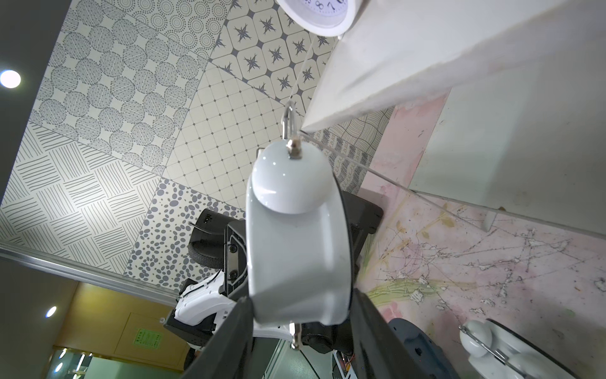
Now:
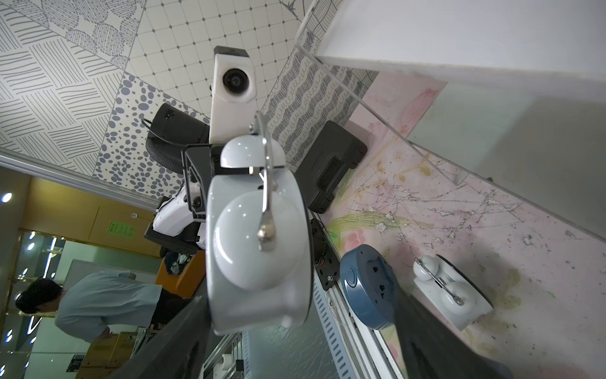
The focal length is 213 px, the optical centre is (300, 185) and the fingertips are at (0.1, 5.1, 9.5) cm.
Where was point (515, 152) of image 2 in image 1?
[519, 174]
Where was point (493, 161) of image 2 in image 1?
[501, 188]
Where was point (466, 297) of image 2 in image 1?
[543, 376]
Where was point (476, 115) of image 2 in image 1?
[468, 150]
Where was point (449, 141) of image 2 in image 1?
[450, 180]
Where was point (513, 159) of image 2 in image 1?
[519, 182]
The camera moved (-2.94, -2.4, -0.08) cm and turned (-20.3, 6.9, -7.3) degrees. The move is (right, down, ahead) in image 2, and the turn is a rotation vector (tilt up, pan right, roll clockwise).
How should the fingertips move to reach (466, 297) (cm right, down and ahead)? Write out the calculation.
Same point in image 1: (543, 376)
Lens distortion: small, but non-square pixels can throw off triangulation
Depth by eye ~ 24.5 cm
Right of the camera ~ 19.3 cm
Down from the camera ~ 12.1 cm
Offset = (right, down, depth) - fingertips = (19.3, 12.1, 24.5) - (0.1, 5.1, 9.5) = (19.2, 7.0, 15.0) cm
Between the fingers? no
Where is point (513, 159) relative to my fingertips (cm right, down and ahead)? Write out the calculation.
Same point in image 1: (519, 182)
Lens distortion: small
Corrected for the turn = (519, 182) rotated by (20.3, -6.9, 7.3) degrees = (483, 133)
Disparity in x = 483 - 513 = -30 px
Pixels from centre = 483 - 300 = 183 px
Depth = (focal length * move right - pixels from centre * move ahead) / disparity = (213 * (-2.94) - 183 * (-0.08)) / (-30) = (-626.22 - (-14.64)) / (-30) = -611.58 / (-30) = 20.4 cm
Right of the camera ~ 20.6 cm
Down from the camera ~ -2.3 cm
Offset = (right, down, depth) - fingertips = (20.6, -2.3, 20.4) - (0.1, 5.1, 9.5) = (20.5, -7.4, 10.9) cm
Between the fingers? no
